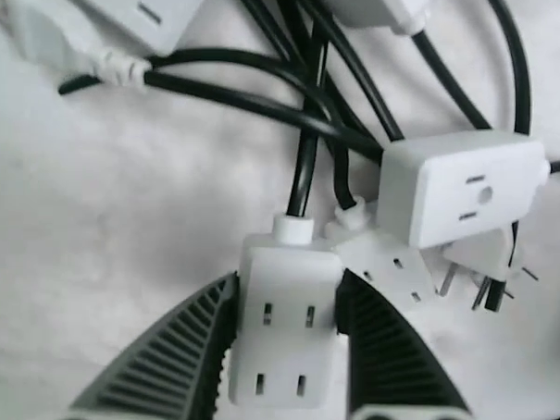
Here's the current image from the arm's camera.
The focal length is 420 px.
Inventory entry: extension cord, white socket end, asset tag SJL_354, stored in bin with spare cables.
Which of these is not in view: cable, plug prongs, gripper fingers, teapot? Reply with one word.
Teapot
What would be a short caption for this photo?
Gripper among tangled extension cords
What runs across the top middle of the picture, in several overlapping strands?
Black cables
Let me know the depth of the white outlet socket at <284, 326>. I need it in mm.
~121 millimeters
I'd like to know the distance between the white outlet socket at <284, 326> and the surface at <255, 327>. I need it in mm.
~9 millimeters
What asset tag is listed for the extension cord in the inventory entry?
The extension cord's asset tag is SJL_354.
